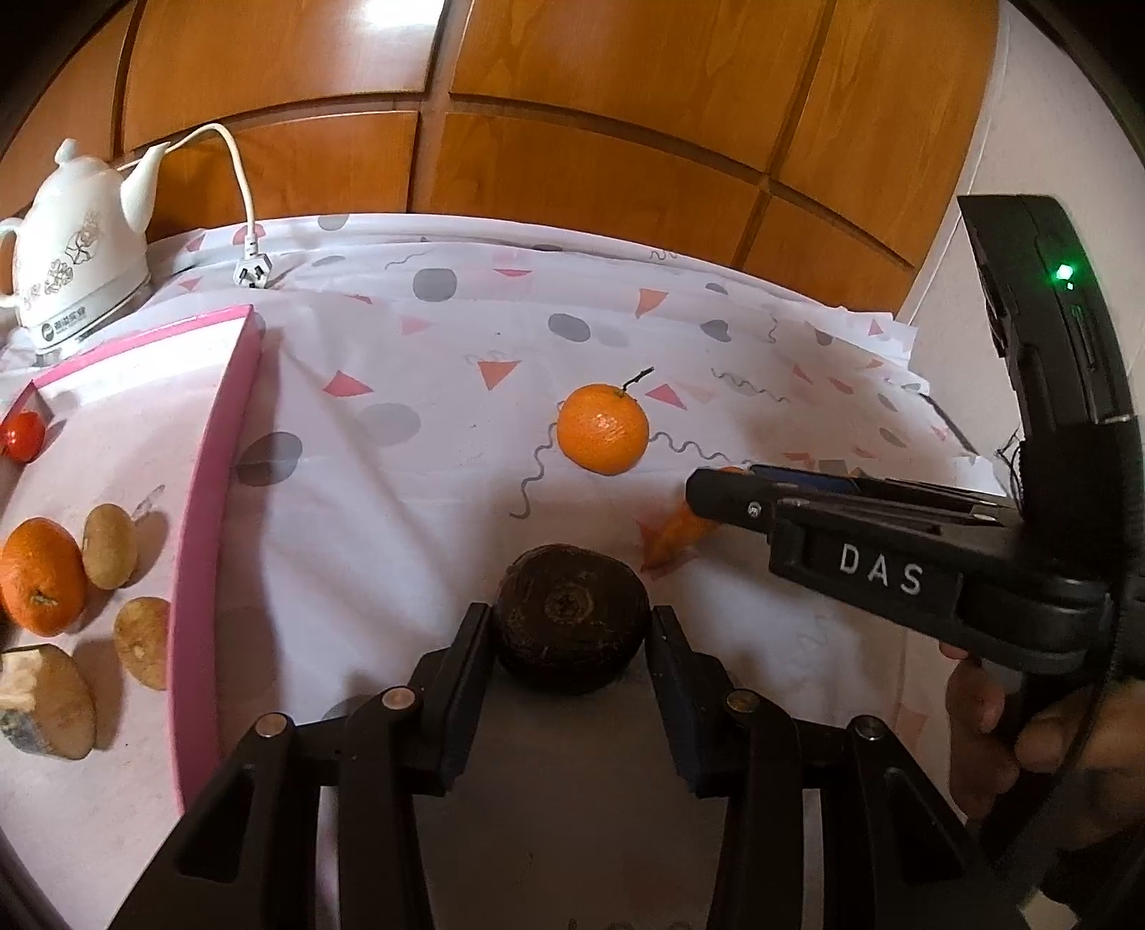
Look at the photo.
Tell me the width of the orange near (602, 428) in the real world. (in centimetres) Approximately 4.0 cm.
